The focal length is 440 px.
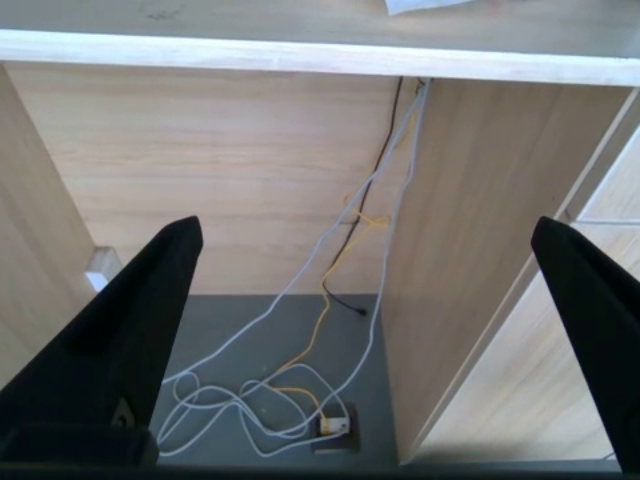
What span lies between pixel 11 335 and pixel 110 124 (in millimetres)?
421

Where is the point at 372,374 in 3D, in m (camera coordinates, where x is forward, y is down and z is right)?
(1.128, 0.343, 0.137)

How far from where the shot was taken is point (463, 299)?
62.8 cm

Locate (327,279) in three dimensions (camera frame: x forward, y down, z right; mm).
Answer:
(1213, 108, 23)

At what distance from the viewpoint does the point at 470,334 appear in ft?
1.976

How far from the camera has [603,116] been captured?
341mm

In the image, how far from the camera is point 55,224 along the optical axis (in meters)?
0.941

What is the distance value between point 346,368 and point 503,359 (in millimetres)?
617

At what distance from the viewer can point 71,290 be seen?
3.261ft

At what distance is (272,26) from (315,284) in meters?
1.001

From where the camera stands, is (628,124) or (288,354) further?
(288,354)

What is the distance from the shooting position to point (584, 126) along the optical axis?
36.6 cm

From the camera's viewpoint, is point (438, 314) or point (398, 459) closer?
point (438, 314)

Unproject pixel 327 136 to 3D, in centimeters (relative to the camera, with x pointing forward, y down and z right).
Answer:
(89.1, -20.5, 1.7)

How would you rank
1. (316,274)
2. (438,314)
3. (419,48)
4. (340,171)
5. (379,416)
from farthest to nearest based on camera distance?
1. (316,274)
2. (379,416)
3. (340,171)
4. (438,314)
5. (419,48)

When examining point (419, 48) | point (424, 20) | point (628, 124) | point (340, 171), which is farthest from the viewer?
point (340, 171)

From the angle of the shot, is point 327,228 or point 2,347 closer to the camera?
point 2,347

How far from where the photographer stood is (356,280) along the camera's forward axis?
121.7cm

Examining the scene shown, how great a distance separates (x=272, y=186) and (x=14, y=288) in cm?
51.5

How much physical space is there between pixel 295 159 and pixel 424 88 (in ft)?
0.963

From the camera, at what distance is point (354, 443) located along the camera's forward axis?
1.025 metres

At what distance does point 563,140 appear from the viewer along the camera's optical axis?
396 mm

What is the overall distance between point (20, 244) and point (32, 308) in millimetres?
124
